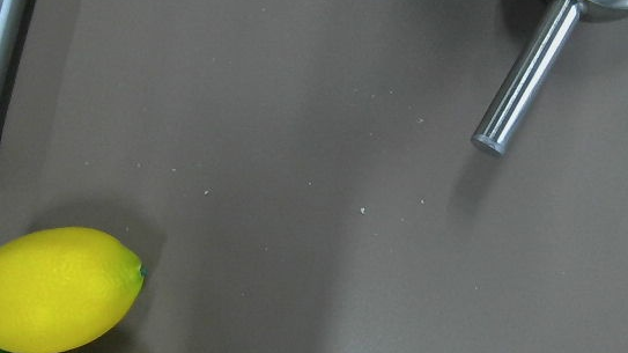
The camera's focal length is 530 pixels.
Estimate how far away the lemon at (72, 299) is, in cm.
28.3
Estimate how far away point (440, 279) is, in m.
0.328
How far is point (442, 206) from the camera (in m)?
0.330
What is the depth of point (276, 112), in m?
0.334
